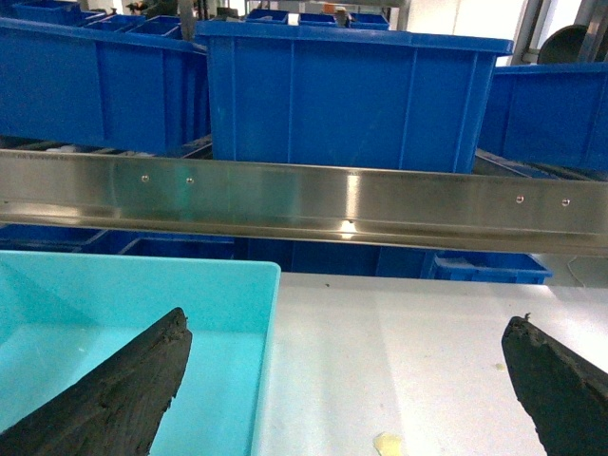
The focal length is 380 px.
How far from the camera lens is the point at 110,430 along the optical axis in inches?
2.72

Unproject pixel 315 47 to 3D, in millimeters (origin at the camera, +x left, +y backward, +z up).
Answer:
(-7, -418, 204)

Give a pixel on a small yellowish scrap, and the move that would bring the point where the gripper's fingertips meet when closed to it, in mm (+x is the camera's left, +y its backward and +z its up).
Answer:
[389,443], offset (-65, -253, -173)

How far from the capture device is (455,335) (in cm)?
49.1

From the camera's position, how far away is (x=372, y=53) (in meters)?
0.419

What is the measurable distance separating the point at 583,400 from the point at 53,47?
0.715m

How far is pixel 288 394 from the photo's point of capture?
39.3cm

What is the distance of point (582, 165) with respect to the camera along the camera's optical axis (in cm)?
68.6

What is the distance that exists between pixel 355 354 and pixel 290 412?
11.0 cm

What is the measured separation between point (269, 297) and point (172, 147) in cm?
32.6

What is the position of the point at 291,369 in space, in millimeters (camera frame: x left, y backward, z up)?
(20, -422, -150)

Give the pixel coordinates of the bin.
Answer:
(143, 295)

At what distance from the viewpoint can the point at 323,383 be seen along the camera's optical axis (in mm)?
410

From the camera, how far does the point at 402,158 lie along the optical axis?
47.4 centimetres

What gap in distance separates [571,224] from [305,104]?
14.47 inches

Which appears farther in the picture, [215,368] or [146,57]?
[146,57]

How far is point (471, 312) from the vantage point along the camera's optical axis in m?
0.538

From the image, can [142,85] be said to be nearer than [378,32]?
No
